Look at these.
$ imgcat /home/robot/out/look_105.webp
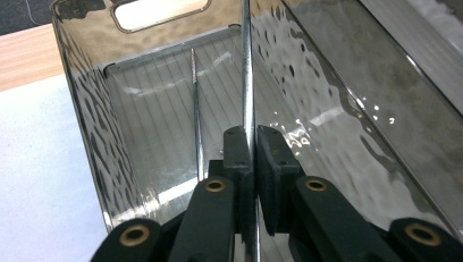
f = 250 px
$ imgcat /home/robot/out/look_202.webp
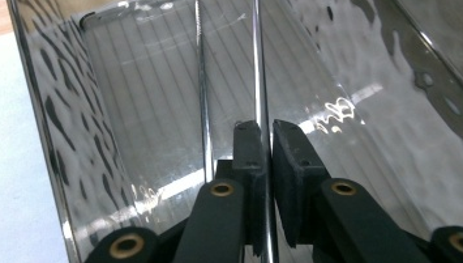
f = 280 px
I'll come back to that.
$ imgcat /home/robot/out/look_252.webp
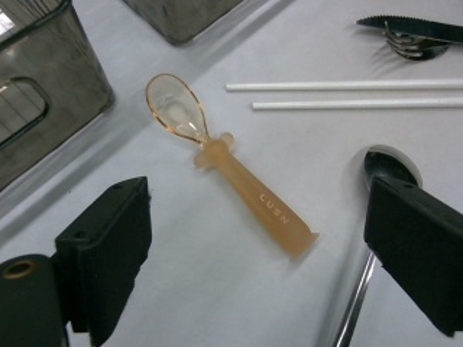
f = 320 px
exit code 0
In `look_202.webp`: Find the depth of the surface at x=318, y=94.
approx. 18.5 centimetres

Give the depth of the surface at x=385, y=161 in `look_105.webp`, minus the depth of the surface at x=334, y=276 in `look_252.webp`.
-2.6 centimetres

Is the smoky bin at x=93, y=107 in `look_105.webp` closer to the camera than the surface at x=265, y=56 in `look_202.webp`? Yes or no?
yes

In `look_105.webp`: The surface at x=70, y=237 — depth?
approx. 18.0 centimetres

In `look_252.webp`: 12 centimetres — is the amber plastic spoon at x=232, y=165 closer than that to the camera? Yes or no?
no

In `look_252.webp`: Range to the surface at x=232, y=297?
approx. 16.4 centimetres

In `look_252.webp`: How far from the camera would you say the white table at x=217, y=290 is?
approx. 16.5 centimetres

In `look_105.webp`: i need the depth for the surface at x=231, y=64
approx. 24.3 centimetres

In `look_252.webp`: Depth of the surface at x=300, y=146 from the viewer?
approx. 19.4 centimetres

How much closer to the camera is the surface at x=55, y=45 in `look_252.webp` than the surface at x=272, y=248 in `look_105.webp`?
4.9 centimetres

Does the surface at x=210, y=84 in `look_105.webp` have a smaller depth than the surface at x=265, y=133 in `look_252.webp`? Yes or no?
no

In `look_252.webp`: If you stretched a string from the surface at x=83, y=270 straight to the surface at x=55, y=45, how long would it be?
approx. 10.9 centimetres

